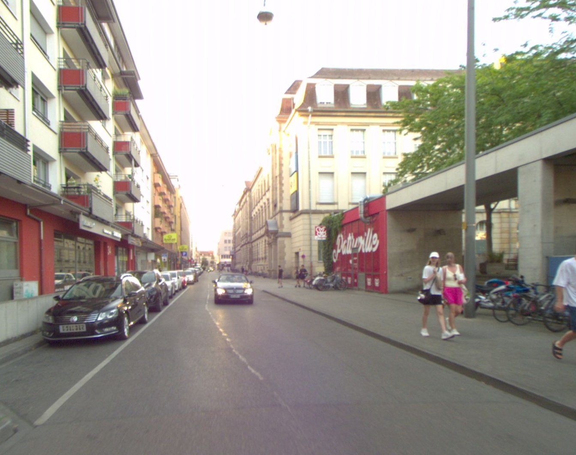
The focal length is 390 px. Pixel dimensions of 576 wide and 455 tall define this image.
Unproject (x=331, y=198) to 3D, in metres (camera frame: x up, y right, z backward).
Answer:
(2.78, 4.09, -41.98)

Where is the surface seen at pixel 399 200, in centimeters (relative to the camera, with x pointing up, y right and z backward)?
(112, 498, -1912)

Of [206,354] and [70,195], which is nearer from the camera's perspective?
[206,354]

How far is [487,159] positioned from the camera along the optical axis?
13.6m

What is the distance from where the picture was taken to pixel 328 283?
24.9 metres

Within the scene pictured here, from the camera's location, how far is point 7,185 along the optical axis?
10.0m

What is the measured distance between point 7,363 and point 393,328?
28.7 feet

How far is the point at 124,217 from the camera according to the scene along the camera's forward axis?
1160 inches

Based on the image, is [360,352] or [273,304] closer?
[360,352]

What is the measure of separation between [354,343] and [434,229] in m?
13.8

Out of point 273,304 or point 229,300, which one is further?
point 273,304

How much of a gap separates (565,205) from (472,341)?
19.9ft

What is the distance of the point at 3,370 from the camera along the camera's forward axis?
620 cm

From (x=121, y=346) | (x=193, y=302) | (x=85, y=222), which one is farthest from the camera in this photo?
(x=193, y=302)

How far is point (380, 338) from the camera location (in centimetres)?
874

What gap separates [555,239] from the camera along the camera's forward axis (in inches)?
466

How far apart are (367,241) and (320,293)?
3.96 m

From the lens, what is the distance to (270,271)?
163 ft

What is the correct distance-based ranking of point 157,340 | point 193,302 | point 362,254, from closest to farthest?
1. point 157,340
2. point 193,302
3. point 362,254

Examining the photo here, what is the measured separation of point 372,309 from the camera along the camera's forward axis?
47.0 feet

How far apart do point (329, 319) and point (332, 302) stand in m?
4.82

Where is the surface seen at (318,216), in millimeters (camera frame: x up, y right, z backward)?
(960, 2782, -41077)

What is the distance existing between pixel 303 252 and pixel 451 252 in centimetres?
2070
